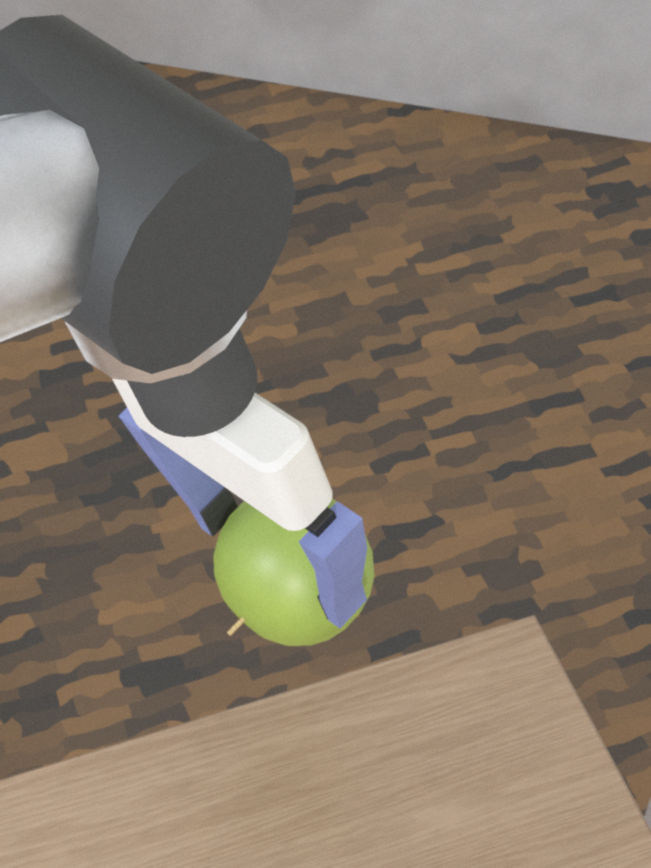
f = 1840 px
the spot at (x=329, y=505) camera distance ... 0.89 metres.
the spot at (x=185, y=492) depth value ... 0.89 metres.
closer one (the spot at (x=251, y=209), the spot at (x=259, y=127)) ... The spot at (x=251, y=209).
the spot at (x=229, y=590) distance to camera ... 0.89 metres.
depth at the spot at (x=167, y=497) ... 2.23 metres.
the spot at (x=224, y=581) depth estimate ... 0.89 metres.
the spot at (x=224, y=581) ↔ the spot at (x=167, y=497) distance ... 1.35 metres.
